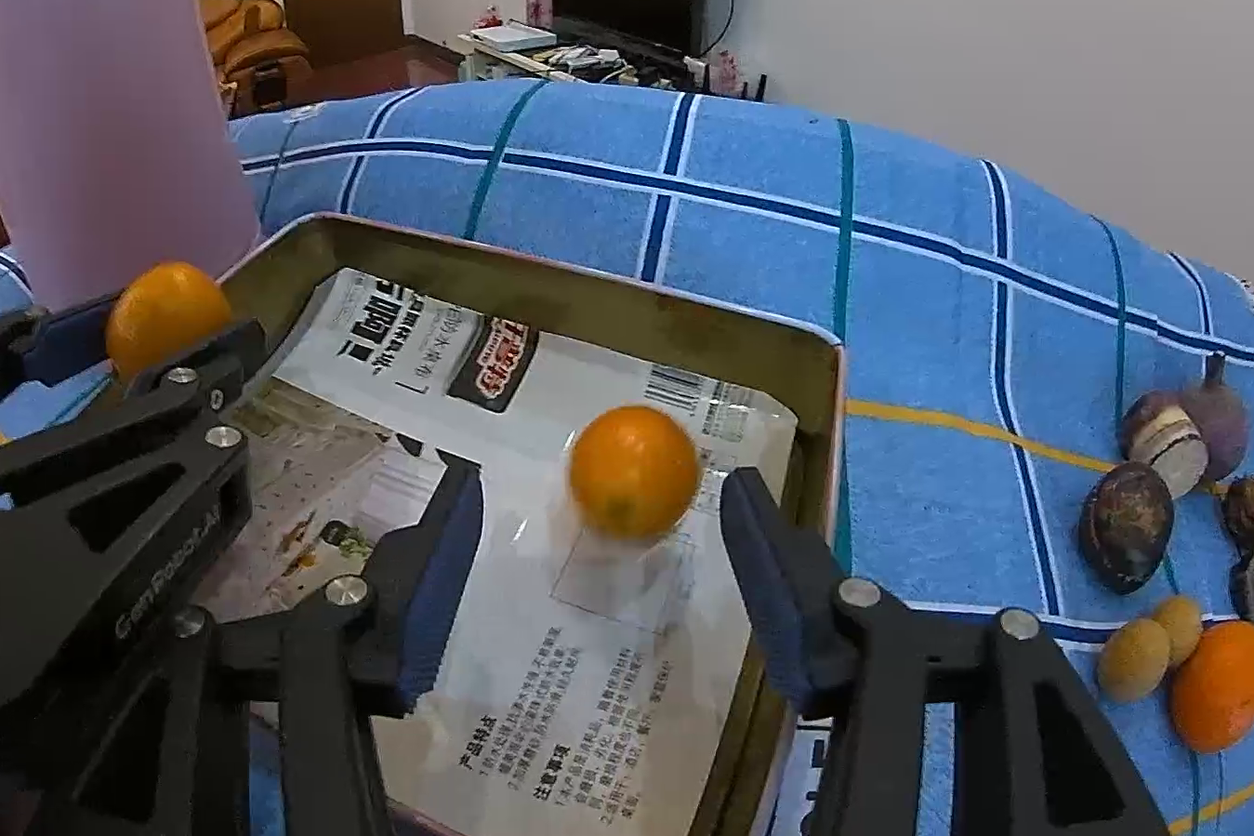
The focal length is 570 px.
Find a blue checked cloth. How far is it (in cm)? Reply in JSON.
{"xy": [1001, 324], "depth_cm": 20.2}
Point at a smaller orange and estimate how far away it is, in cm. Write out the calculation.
Location: (635, 466)
Edge pixels: (634, 405), (634, 538)
Size in pixels = 538 − 405 = 133 px
True size ≈ 3.2 cm
Depth = focal length × true size / size in pixels = 570 × 3.2 / 133 = 13.7 cm
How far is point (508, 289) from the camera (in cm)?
19.7
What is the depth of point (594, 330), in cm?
19.6
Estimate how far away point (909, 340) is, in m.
0.205
